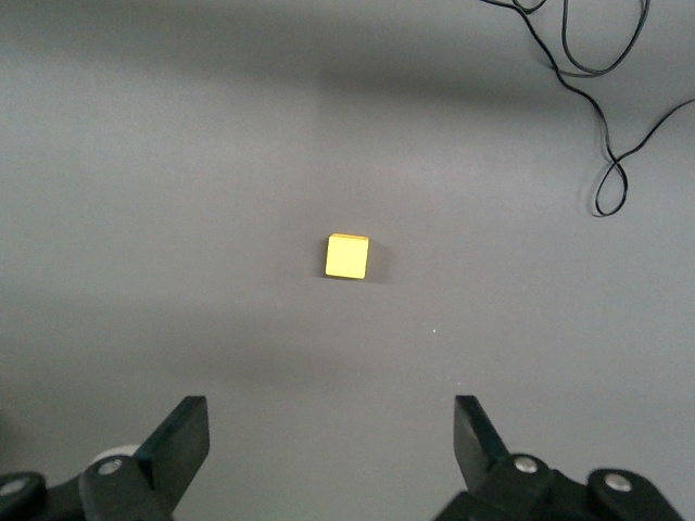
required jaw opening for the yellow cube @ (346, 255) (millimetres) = 52
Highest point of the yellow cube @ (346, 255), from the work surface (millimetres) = 52
